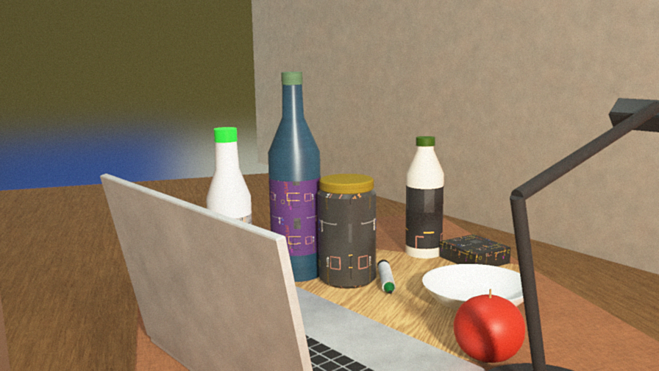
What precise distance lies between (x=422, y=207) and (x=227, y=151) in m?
0.340

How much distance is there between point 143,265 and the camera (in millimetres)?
688

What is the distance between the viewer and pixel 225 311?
22.26 inches

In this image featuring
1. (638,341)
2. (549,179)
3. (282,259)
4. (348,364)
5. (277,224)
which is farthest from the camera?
(277,224)

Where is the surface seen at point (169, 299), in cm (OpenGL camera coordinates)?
(-16.4, -11.7, -66.4)

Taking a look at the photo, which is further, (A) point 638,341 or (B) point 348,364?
(A) point 638,341

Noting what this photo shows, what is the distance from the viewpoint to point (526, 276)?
53.9 centimetres

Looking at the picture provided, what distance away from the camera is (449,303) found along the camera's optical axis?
803mm

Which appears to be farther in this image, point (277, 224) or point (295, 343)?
point (277, 224)

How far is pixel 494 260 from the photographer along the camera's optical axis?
0.994m

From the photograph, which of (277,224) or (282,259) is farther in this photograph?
(277,224)

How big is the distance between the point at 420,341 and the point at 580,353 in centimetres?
17.7

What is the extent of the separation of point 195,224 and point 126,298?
7.832ft

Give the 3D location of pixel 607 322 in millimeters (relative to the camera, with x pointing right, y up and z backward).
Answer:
(342, -168, -795)

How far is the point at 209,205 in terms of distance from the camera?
86.5 centimetres

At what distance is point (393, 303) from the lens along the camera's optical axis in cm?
86.4

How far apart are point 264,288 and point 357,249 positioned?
0.417 metres

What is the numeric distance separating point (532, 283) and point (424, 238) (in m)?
0.495

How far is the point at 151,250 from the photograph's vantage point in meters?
0.656

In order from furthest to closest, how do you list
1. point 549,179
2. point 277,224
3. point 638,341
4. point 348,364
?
1. point 277,224
2. point 638,341
3. point 348,364
4. point 549,179

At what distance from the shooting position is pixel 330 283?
3.017ft

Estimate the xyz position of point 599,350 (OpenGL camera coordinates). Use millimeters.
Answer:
(301, -184, -724)

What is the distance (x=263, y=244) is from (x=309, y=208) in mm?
460
